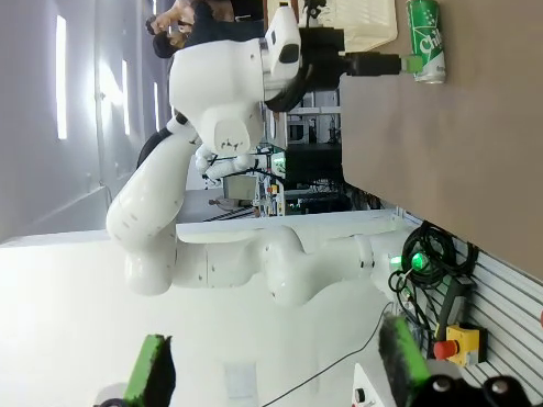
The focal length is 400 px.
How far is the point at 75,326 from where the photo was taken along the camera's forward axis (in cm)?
106.1

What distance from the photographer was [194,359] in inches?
42.69

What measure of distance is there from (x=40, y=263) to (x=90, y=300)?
7.76 inches

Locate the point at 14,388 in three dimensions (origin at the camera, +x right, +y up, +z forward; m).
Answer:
(-0.888, -0.624, 1.060)

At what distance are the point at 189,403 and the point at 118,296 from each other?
392 mm

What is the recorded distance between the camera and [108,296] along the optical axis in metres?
1.06

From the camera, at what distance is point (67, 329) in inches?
41.76

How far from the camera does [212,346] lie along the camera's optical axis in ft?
3.56

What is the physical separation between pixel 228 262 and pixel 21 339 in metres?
0.83

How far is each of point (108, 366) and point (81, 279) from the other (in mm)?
283

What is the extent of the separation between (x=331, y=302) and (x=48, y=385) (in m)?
0.95

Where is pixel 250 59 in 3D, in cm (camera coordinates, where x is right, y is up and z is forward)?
(-2.5, 16.6, 43.9)

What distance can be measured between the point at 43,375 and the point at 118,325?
0.36 m

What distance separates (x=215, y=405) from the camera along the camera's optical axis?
1098 millimetres

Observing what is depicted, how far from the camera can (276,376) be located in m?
1.10

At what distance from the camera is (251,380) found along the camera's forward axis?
3.608ft

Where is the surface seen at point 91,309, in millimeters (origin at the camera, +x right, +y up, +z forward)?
(-528, -307, 1061)

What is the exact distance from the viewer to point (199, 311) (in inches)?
42.26
